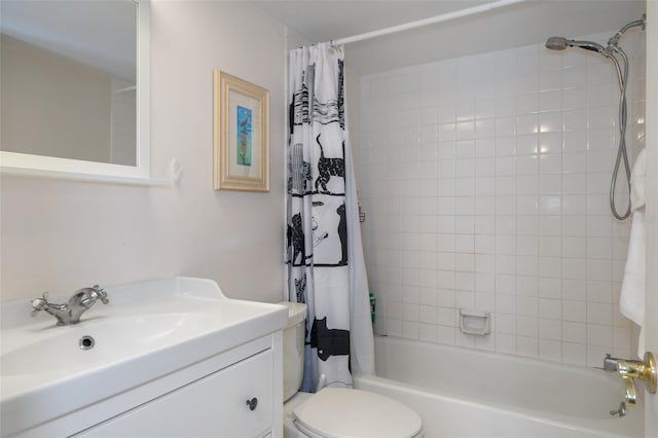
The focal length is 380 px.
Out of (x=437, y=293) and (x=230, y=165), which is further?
(x=437, y=293)

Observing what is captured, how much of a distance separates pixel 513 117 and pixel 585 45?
51 centimetres

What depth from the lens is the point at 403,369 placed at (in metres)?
2.49

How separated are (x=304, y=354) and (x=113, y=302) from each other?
99 centimetres

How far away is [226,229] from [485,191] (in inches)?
62.6

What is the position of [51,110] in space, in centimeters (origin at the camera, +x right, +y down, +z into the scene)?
(-76, -30, 105)

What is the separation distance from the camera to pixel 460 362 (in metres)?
2.34

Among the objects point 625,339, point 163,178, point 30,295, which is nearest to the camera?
point 30,295

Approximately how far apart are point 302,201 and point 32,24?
121 cm

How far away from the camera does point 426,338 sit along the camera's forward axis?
99.3 inches

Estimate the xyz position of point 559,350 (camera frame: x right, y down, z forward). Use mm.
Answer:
(1313, 746, 2162)

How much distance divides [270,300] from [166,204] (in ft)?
2.48

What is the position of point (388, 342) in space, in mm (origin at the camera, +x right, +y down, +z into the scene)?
(398, 835, 2561)

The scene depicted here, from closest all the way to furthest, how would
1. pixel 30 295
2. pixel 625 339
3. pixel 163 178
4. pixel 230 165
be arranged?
1. pixel 30 295
2. pixel 163 178
3. pixel 230 165
4. pixel 625 339

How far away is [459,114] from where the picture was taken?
243 cm

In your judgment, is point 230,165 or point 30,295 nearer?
point 30,295

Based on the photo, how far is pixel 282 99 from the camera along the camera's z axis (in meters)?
1.99

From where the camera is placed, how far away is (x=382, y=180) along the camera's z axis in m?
2.69

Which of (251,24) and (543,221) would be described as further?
(543,221)

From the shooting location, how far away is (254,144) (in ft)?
5.82

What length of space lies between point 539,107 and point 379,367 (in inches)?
75.0

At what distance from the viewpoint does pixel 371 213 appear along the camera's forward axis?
8.98ft

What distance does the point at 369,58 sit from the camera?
245 cm
